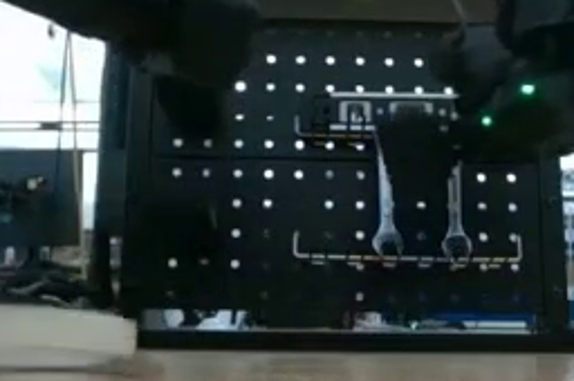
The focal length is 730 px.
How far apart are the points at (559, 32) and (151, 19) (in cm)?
28.1
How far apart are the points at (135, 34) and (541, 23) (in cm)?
27.8
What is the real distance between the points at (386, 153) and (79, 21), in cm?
26.1
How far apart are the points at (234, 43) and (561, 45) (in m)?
0.233
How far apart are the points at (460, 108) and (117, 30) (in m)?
0.280
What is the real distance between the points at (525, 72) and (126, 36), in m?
0.275
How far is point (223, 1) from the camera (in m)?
0.439
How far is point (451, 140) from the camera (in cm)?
60.5
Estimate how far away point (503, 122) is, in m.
0.547
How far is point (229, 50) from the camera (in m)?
0.447
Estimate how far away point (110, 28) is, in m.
0.463
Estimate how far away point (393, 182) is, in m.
0.595
